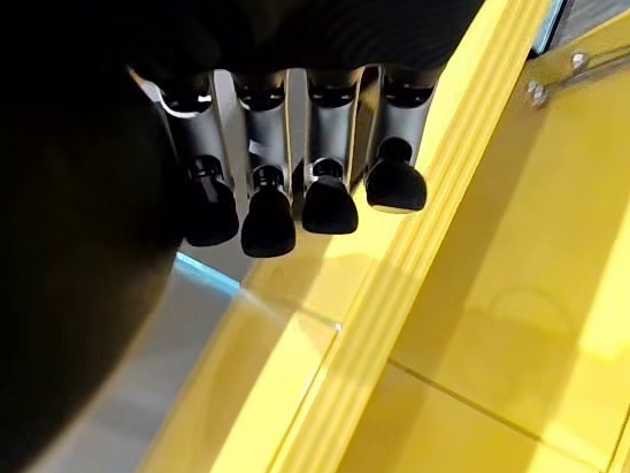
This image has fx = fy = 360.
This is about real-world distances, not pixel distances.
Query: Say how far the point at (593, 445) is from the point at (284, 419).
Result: 0.382 meters
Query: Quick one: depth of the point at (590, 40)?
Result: 0.615 meters
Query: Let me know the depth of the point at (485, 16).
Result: 0.323 meters
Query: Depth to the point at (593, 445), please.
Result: 0.416 meters
